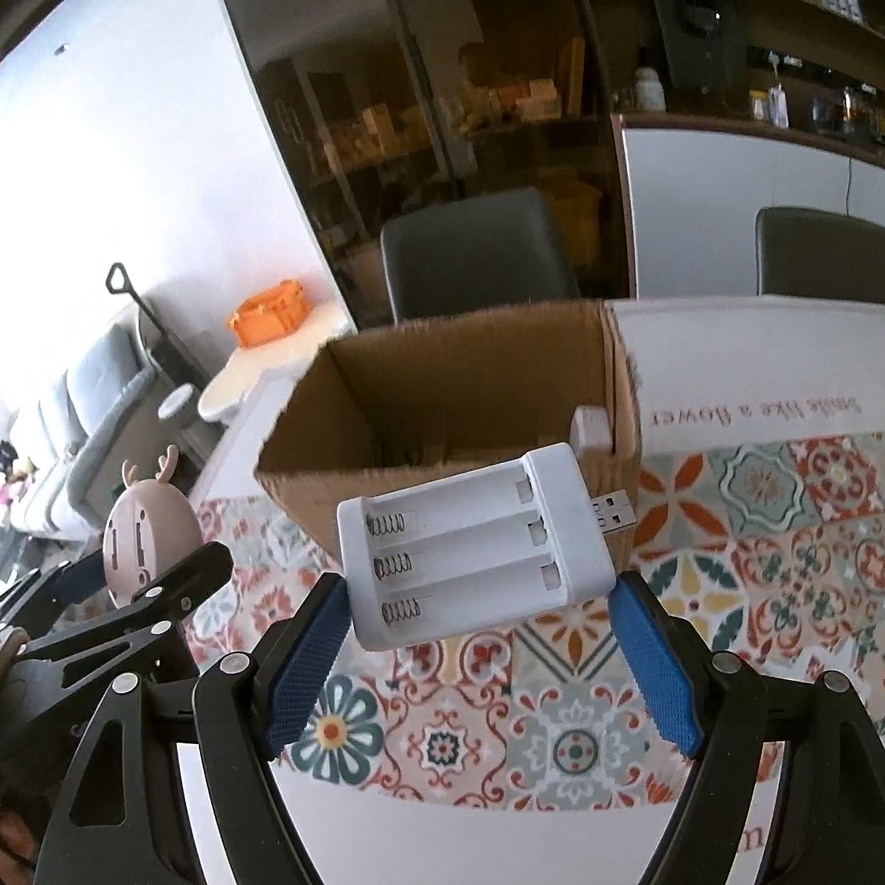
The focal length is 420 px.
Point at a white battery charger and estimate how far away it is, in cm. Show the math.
Location: (472, 551)
Endpoints: (467, 473), (507, 621)
Span in pixels = √((507 − 467)² + (621 − 473)²) = 153 px
Actual span ≈ 4.3 cm
Depth = focal length × actual span / span in pixels = 420 × 4.3 / 153 = 11.8 cm
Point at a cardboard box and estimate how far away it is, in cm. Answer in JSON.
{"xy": [411, 404], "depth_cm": 37.2}
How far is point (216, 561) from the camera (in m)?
0.140
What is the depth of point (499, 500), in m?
0.117
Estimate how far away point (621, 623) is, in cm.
9.8
